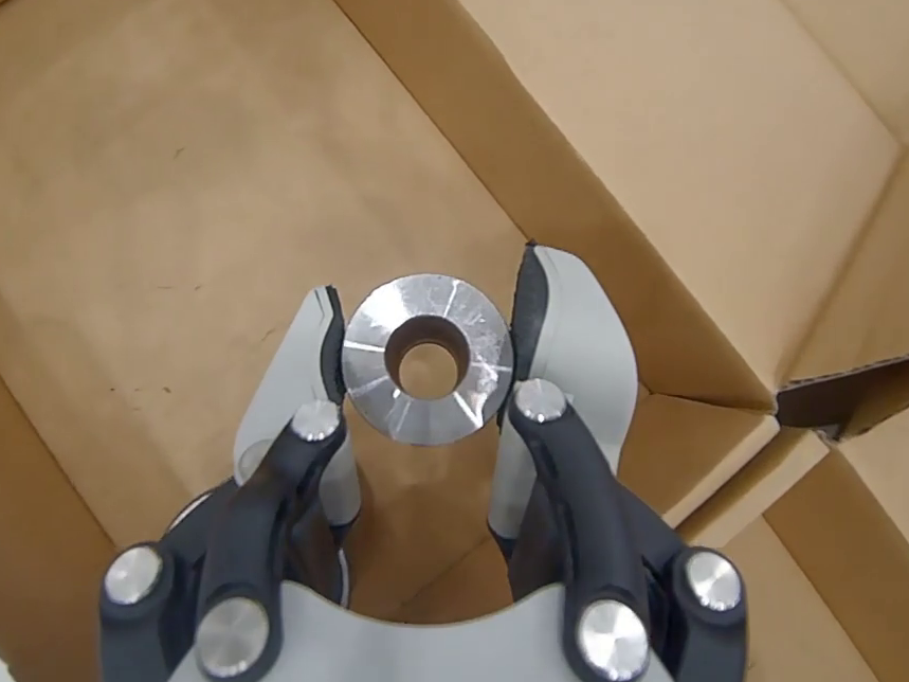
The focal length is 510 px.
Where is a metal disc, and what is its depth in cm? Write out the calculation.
Position in the image: (407, 311)
Endpoints: (427, 274), (427, 445)
Apparent size = 445 - 274 = 171 px
True size: about 3.7 cm
Distance from the camera = focal length * true size / apparent size = 510 * 3.7 / 171 = 11.0 cm
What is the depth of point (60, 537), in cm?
16.8
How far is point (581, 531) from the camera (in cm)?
6.9
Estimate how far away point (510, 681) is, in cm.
5.4
